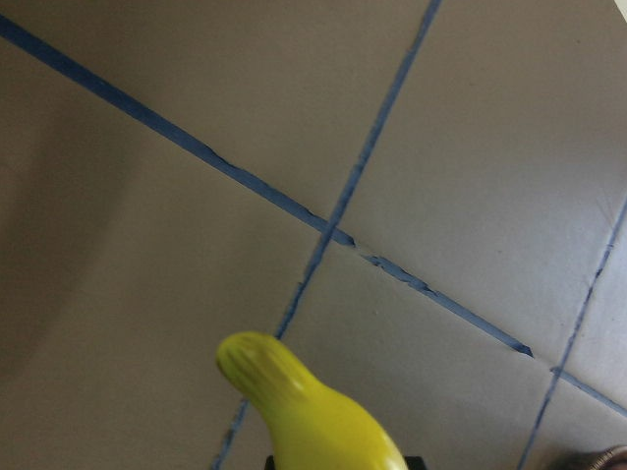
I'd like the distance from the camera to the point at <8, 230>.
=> Approx. 25.6 centimetres
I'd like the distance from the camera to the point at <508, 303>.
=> Approx. 49.7 centimetres
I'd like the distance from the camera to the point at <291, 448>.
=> Approx. 12.2 centimetres
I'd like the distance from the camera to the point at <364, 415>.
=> Approx. 12.8 centimetres
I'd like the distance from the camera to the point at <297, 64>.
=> Approx. 33.1 centimetres
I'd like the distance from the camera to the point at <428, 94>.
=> Approx. 39.7 centimetres
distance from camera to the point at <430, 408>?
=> Approx. 45.7 centimetres
